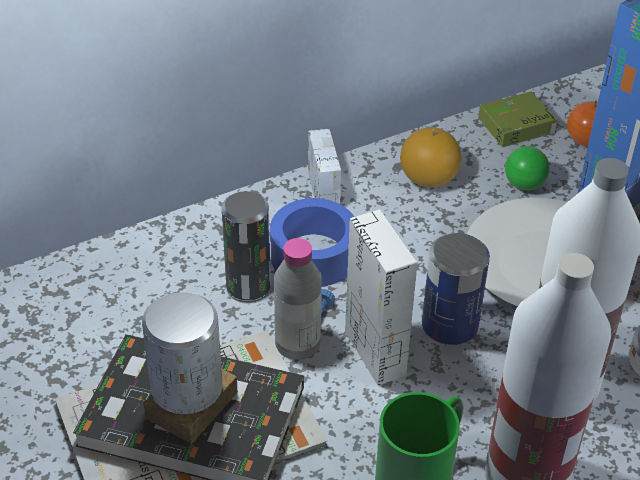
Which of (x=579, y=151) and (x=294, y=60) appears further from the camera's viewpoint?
(x=294, y=60)

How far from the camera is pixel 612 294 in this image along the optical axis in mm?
1171

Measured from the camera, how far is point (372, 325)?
4.185 ft

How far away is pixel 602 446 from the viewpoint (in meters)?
1.26

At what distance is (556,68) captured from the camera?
2151 mm

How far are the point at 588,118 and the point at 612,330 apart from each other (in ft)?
1.45

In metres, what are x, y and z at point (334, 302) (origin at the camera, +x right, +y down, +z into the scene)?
(0.017, 0.074, 1.406)

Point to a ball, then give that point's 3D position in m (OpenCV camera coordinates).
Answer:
(527, 168), at (0.264, -0.091, 1.512)

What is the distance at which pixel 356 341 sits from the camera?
1.34 meters

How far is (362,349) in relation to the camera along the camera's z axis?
1.33 metres

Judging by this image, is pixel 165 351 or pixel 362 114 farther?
pixel 362 114

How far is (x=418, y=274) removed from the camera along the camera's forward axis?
1.44m

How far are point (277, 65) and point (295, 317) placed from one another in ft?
2.08

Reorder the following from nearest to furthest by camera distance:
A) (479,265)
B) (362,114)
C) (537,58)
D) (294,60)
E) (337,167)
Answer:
(479,265) < (337,167) < (294,60) < (362,114) < (537,58)

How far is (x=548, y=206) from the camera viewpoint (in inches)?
59.21

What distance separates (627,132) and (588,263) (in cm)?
41.7

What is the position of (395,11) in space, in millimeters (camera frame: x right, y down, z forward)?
(119, -359, 1867)

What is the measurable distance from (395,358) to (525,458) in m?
0.21
